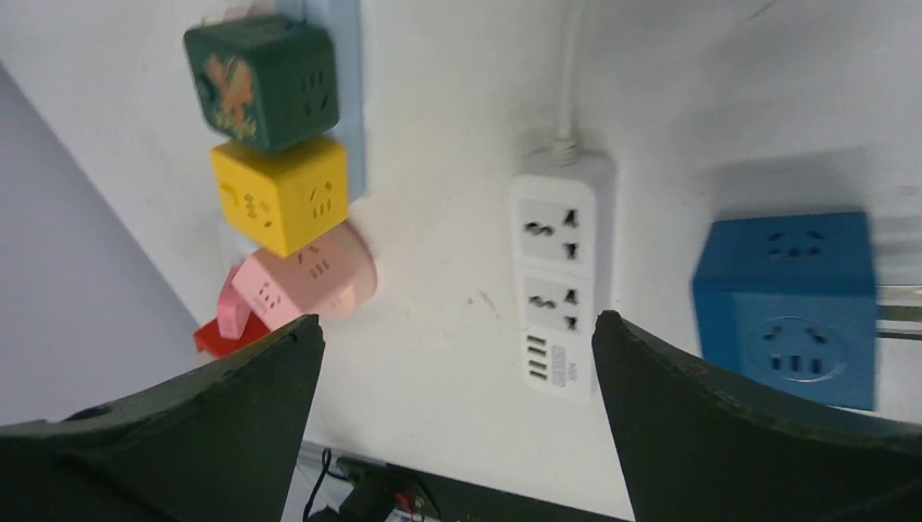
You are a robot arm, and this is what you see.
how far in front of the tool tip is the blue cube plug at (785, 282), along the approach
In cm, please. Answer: 2.1
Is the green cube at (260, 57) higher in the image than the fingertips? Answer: yes
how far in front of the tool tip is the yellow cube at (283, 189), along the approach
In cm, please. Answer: 12.5
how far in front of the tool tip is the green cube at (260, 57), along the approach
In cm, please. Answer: 13.9
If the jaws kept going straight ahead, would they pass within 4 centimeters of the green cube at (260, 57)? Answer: no
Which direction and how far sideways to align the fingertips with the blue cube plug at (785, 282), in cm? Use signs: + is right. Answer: 12.1
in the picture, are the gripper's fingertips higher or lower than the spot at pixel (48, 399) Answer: higher
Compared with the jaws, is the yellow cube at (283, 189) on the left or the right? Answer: left
